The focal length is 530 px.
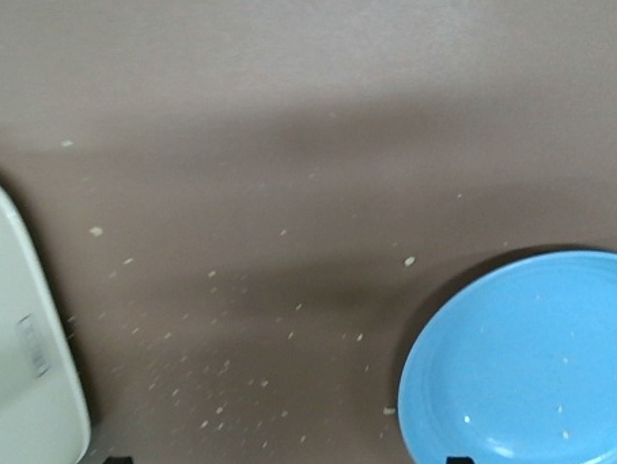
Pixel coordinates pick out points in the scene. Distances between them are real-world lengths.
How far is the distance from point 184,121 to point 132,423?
8.72 inches

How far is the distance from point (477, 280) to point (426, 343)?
53 mm

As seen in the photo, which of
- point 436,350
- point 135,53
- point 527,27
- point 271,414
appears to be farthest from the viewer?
point 271,414

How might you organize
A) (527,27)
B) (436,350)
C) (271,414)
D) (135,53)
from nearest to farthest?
1. (527,27)
2. (135,53)
3. (436,350)
4. (271,414)

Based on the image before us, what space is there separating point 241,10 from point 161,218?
129mm

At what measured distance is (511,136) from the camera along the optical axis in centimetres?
29.7

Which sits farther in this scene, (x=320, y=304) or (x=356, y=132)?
(x=320, y=304)

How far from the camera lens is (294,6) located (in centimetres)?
28.8

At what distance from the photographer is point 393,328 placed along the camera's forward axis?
33.9cm

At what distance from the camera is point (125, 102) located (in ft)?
1.019

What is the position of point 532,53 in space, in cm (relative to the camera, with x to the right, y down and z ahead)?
(12.0, -9.5, 28.4)

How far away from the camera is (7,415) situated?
286 mm

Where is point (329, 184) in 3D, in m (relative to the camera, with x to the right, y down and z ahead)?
(0.013, -0.028, 0.314)

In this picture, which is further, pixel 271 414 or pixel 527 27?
pixel 271 414

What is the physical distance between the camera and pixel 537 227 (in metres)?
0.311

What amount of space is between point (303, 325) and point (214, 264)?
0.230 ft

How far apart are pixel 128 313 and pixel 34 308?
56 mm

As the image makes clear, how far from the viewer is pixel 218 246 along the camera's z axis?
332 mm

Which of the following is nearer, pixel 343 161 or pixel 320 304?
pixel 343 161

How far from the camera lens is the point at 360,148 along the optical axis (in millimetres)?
307

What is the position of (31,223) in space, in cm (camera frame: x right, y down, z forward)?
(-17.4, -0.5, 33.7)

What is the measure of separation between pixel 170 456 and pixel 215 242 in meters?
0.175

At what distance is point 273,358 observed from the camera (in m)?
0.353
